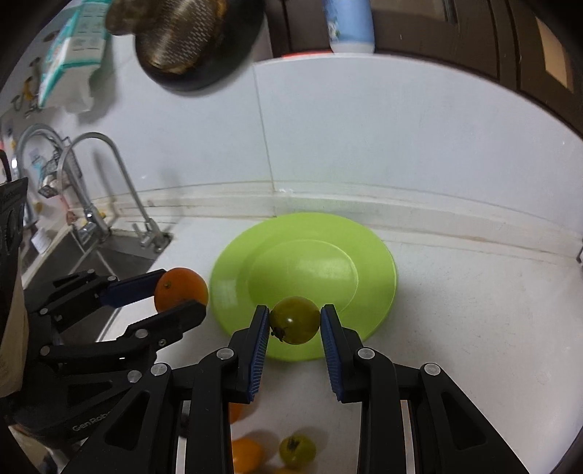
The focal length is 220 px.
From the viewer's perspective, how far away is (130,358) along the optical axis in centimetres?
7.3

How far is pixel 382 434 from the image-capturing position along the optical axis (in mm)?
38

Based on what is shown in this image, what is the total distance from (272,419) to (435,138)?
1.187ft

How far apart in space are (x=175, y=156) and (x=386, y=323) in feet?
1.40

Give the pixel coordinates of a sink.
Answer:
[86,255]

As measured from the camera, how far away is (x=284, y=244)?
310 mm

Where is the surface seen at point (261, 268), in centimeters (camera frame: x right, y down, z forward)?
(-4.3, 2.2, 28.4)

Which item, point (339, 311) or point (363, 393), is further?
point (339, 311)

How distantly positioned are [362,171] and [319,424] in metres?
0.30

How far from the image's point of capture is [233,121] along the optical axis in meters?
0.28

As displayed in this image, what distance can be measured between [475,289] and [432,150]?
191 mm

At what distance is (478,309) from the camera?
0.653 ft

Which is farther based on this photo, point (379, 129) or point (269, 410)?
point (379, 129)

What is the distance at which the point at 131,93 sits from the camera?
256mm

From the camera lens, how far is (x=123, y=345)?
7.3 cm

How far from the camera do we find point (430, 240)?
0.964 ft

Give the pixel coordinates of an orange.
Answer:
(246, 454)

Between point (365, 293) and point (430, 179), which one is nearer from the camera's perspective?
point (365, 293)

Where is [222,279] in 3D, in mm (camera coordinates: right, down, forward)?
(-88, 34, 263)

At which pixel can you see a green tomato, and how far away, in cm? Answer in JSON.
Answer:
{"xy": [294, 319], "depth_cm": 10.7}
